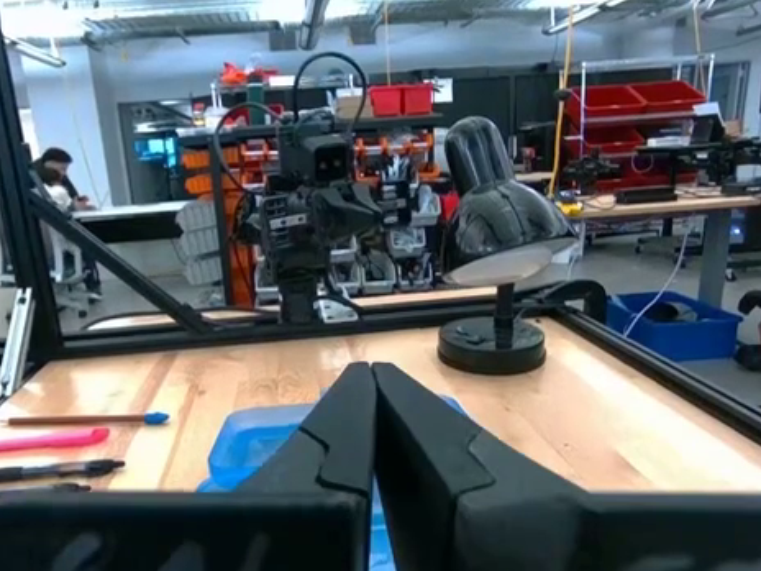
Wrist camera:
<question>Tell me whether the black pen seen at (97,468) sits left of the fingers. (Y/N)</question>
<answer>Y</answer>
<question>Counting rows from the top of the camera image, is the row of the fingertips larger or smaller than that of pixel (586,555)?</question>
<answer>smaller</answer>
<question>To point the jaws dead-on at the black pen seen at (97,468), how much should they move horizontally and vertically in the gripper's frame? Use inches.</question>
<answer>7.9 inches to the left and 9.8 inches down</answer>
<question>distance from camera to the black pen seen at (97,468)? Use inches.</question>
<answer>18.0 inches</answer>
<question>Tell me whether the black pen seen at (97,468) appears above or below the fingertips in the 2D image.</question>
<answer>below</answer>
